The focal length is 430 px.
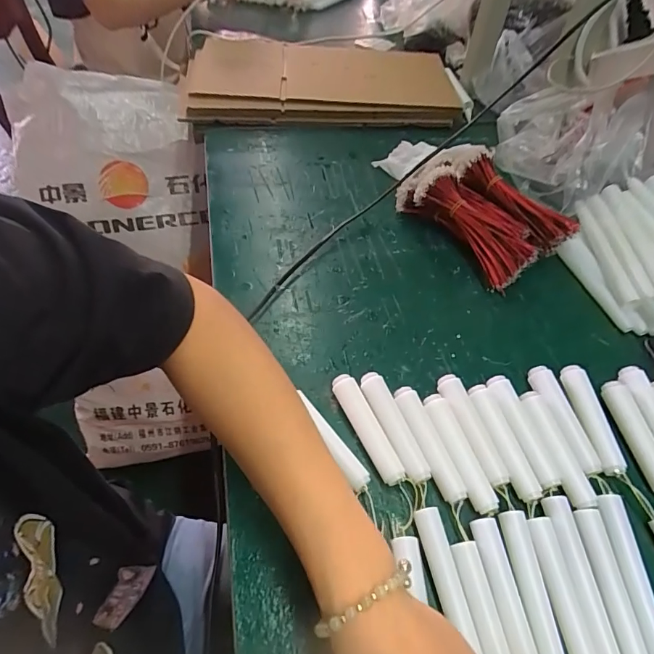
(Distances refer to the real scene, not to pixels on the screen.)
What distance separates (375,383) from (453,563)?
0.133 metres

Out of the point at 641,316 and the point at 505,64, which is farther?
the point at 505,64

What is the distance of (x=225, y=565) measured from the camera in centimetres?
44.7

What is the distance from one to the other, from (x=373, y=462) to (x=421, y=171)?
13.07 inches

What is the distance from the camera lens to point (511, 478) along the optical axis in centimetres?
30.4

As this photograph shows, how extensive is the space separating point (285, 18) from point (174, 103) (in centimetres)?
27.6

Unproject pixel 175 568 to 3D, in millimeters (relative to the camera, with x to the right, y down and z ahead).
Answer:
(-154, 246, 433)

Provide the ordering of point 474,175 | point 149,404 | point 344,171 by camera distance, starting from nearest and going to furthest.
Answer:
point 474,175 < point 344,171 < point 149,404

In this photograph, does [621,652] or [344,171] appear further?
[344,171]

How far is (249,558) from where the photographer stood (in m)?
0.274

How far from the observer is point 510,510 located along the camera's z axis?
0.287 metres

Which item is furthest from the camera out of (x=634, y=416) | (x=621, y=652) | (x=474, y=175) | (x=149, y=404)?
(x=149, y=404)

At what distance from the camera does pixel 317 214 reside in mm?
503

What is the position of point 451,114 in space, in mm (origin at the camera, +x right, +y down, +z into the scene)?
(170, -290, 594)

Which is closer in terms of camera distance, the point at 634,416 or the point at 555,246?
the point at 634,416

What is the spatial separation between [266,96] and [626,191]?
18.41 inches

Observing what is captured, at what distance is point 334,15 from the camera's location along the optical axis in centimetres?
86.4

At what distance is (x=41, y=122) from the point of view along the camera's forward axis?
813mm

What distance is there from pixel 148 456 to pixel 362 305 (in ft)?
2.773

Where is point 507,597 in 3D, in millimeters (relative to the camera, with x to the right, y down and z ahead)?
(111, 167, 263)

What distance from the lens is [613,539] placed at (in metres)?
0.284

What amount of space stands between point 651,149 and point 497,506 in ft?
1.337

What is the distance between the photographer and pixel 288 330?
394mm
